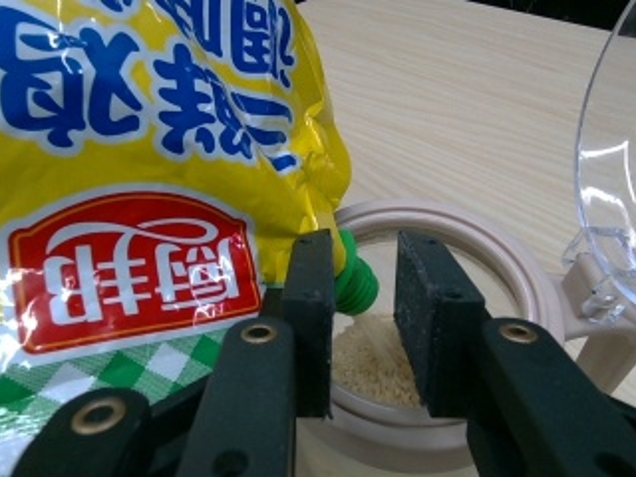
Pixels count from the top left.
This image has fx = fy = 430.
Please determine how far apart the beige-rimmed jar @ <503, 263> and the spot at <291, 307> are. Report lengths in m. Round it. Just the number. 0.08
How much distance lies between the spot at <551, 368> and the spot at <320, 317>, point to point? Report lengths in m. Round it. Just the number. 0.03
please estimate depth for the beige-rimmed jar @ <503, 263>
Report lengths in m. Round it. Just the number. 0.12
How far from the camera would you say the spot at <320, 317> is? Report lengths in m. Round it. Just the number. 0.07
Please determine whether the spot at <551, 368> is closer to the camera than the spot at <307, 118>. yes
From where the camera stands, is the spot at <470, 36> or the spot at <468, 414> closer? spot at <468, 414>
